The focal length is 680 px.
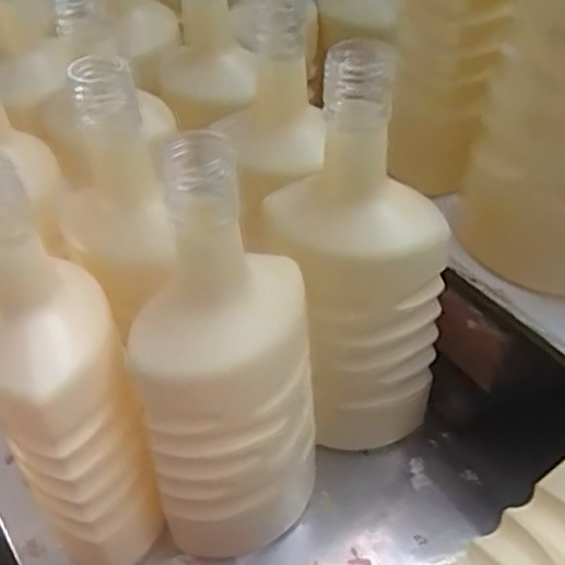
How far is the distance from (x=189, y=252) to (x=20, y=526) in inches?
10.18

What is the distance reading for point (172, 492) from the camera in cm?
34.6

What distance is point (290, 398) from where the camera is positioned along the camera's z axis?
0.33 m

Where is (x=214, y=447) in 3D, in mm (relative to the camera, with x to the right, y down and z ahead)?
(-33, 81, 324)

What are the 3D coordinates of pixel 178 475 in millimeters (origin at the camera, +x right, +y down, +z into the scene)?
(-53, 99, 336)

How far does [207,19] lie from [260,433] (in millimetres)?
272

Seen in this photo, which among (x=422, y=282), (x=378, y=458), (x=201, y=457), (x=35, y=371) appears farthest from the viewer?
(x=378, y=458)

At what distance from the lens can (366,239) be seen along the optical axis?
1.133 feet

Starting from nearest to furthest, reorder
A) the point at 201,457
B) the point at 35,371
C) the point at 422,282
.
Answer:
the point at 35,371 < the point at 201,457 < the point at 422,282

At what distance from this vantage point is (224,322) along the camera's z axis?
292 millimetres

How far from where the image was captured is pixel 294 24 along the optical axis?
36.7 cm

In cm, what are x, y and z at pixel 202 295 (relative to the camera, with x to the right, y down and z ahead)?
(-3.5, 0.6, 29.5)

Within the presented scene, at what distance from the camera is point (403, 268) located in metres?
0.35

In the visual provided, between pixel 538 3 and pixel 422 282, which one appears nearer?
pixel 538 3

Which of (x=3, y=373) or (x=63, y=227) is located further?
(x=63, y=227)

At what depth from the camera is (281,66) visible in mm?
379

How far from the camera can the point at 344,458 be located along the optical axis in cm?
44.8

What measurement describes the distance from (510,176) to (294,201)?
0.358 feet

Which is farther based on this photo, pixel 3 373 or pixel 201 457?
pixel 201 457

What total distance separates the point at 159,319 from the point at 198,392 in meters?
0.04

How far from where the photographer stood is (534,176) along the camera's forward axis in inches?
13.94

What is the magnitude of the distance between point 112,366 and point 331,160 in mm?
145

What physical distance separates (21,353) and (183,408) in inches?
2.96
